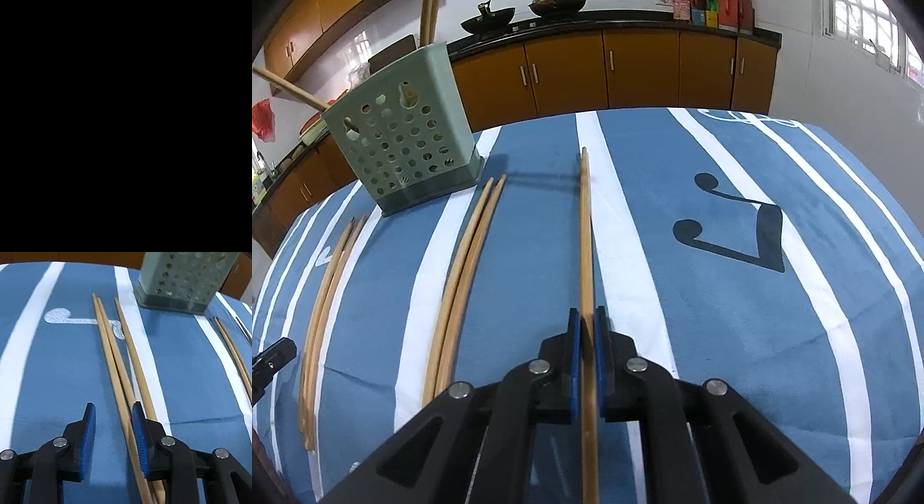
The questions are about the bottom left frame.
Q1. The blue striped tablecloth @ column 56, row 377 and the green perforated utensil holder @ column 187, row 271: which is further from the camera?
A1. The green perforated utensil holder

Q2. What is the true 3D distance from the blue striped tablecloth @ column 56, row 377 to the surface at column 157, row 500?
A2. 0.133 metres

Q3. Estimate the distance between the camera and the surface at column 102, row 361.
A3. 0.174 metres

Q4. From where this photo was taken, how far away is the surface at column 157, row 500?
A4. 0.110 metres

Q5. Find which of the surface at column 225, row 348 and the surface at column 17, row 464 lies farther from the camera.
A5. The surface at column 225, row 348

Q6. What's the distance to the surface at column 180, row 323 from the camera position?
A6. 0.250 metres

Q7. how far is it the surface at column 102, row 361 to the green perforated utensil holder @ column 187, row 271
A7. 0.174 metres

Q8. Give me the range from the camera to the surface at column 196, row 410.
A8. 0.167 metres

